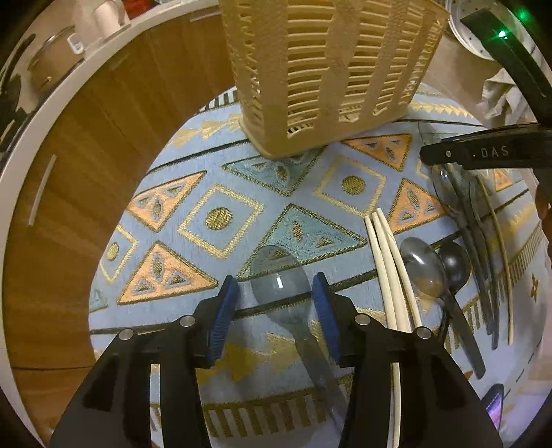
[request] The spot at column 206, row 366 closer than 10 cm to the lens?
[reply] yes
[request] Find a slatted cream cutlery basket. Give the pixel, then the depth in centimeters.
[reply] column 328, row 69, 10 cm
